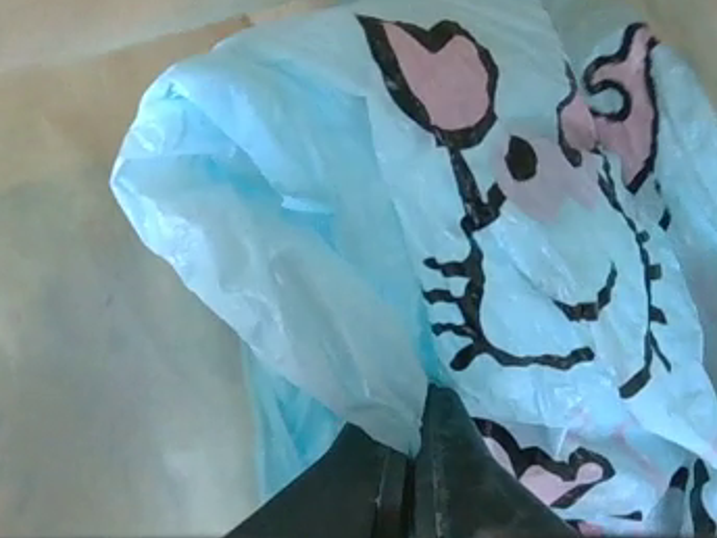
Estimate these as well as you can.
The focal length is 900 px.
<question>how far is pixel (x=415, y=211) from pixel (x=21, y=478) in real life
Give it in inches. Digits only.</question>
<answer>4.4</answer>
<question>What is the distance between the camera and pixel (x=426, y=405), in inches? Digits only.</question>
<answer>5.0</answer>
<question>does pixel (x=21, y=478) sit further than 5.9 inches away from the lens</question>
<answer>yes</answer>
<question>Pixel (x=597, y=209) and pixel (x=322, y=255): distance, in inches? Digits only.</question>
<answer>1.8</answer>
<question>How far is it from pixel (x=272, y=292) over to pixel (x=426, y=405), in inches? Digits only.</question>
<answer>1.1</answer>
